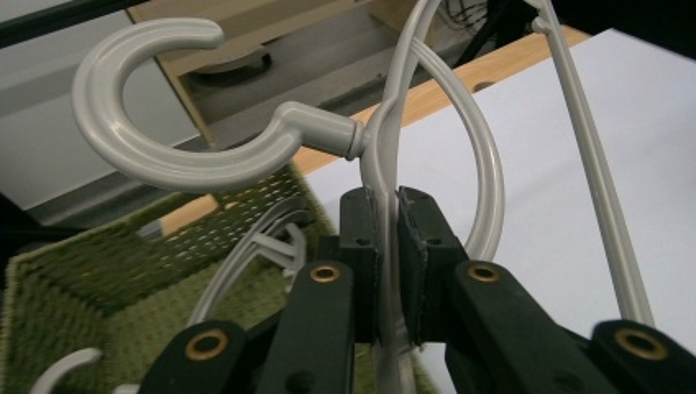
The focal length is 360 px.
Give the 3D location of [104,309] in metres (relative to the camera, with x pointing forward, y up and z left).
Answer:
(0.382, -0.121, 0.264)

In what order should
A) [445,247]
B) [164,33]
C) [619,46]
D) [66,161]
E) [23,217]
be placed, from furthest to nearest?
[66,161]
[23,217]
[619,46]
[164,33]
[445,247]

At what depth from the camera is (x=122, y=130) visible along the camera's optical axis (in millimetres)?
85

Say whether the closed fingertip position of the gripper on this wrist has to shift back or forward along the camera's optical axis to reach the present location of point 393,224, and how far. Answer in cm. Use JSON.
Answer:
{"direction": "back", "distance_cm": 1.9}

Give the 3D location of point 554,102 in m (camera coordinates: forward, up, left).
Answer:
(0.517, 0.138, -0.300)

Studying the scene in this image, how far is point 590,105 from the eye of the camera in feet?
1.644

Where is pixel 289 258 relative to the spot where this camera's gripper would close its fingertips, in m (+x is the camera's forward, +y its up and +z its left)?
(0.269, -0.058, 0.072)

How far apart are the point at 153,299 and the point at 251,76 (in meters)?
1.616

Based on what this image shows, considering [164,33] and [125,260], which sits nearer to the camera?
[164,33]

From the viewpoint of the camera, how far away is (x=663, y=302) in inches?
12.83

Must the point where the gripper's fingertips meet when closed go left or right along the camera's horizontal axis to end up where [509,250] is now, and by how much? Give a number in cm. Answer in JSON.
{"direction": "right", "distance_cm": 16.3}

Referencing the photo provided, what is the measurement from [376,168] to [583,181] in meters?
0.425

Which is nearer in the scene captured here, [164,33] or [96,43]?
[164,33]

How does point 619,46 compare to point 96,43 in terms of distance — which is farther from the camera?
point 96,43

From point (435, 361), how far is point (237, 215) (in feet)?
0.823

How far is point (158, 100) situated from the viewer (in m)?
1.303

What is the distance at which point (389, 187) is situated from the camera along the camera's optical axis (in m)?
0.097

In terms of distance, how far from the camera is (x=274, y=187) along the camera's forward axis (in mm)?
397

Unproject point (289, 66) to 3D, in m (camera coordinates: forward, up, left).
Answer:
(1.810, 0.665, 0.299)

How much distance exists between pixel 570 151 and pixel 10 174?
160.6cm

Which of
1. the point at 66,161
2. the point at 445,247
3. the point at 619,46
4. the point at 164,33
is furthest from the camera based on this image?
the point at 66,161

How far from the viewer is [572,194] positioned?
16.30 inches

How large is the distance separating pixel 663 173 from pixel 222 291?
0.523 meters

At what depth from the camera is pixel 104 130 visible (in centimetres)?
8.4

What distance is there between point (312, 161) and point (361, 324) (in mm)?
451

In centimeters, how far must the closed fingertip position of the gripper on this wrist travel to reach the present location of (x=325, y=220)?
18.2

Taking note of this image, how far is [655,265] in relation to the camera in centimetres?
34.9
